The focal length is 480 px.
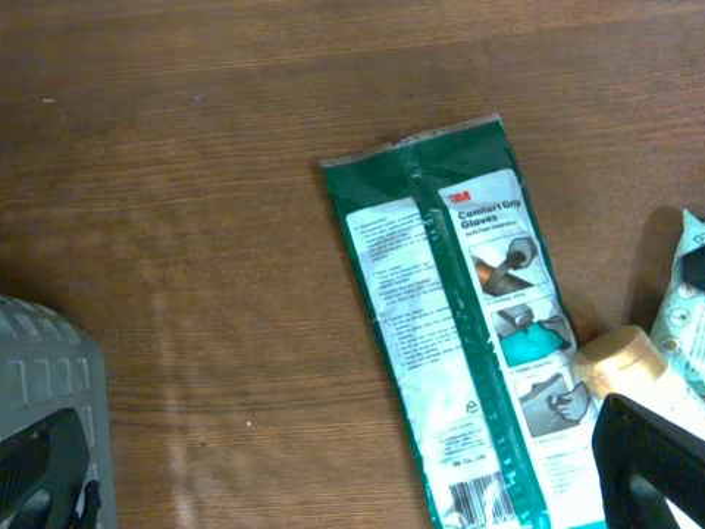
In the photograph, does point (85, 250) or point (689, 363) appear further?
point (85, 250)

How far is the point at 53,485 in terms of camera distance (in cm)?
7.9

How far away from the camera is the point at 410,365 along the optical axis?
33.4cm

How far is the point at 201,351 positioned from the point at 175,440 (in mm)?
66

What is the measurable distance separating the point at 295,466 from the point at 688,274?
27.1cm

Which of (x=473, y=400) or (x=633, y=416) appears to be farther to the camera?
(x=473, y=400)

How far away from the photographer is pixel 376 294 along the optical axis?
342 millimetres

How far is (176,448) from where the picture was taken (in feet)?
1.121

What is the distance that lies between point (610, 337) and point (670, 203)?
0.117 meters

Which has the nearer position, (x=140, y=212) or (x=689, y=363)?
(x=689, y=363)

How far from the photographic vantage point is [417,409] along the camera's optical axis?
0.330 metres

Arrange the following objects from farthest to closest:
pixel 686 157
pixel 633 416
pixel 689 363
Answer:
1. pixel 686 157
2. pixel 689 363
3. pixel 633 416

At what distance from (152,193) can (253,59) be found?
5.36 inches

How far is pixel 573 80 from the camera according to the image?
0.374 metres

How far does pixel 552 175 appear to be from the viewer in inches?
14.33

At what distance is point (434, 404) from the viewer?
32.9 centimetres

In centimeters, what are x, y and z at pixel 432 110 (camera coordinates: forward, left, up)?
(37.4, -6.2, 11.9)

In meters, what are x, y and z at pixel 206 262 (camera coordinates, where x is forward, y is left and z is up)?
(0.361, 0.112, 0.002)

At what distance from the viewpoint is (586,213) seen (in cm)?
35.9

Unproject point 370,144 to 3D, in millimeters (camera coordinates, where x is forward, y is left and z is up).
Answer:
(371, -14, 93)

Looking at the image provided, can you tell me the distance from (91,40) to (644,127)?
45.0 cm

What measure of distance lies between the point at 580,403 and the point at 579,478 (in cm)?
4.9

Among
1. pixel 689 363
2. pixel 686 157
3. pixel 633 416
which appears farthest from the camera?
pixel 686 157
